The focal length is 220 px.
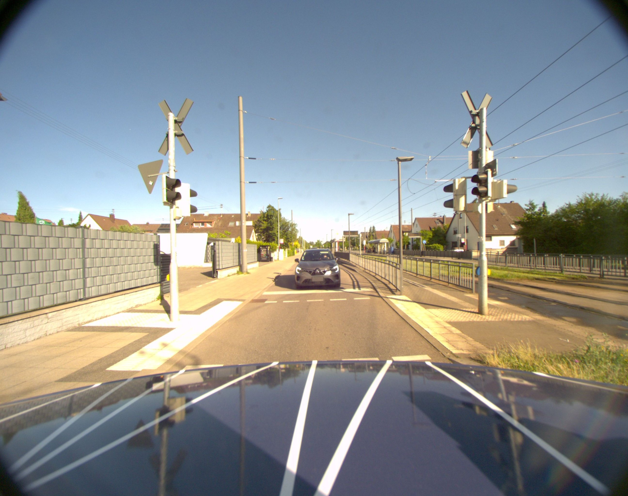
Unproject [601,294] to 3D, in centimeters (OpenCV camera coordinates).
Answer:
(927, 144, 713)

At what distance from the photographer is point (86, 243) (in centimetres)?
452

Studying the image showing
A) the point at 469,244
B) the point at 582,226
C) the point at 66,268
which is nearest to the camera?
the point at 66,268

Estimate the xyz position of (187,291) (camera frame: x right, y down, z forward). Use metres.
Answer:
(-4.92, 1.57, 8.49)

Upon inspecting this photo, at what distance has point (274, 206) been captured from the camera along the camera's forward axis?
1642 inches

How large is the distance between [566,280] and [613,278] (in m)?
1.60

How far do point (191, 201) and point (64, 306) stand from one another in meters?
3.00

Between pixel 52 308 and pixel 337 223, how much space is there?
5010 cm

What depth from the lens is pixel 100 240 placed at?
4828 mm

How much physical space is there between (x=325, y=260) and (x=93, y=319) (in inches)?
312

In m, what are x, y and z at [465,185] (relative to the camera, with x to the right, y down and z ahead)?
(3.37, -1.45, 4.95)

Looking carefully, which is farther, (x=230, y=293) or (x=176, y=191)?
(x=230, y=293)

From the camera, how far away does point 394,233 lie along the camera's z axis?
253 ft

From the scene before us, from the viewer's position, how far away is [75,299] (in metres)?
4.28

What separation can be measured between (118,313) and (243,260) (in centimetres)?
827

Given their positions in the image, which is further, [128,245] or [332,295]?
[332,295]

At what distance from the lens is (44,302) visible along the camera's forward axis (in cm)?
379

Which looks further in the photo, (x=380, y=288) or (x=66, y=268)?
(x=380, y=288)

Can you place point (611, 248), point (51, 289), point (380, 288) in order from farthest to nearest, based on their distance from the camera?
point (611, 248) → point (380, 288) → point (51, 289)

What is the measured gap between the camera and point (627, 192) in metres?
46.1

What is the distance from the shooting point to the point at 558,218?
22.8 metres

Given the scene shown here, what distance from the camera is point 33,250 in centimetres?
365

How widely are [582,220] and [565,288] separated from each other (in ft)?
60.8
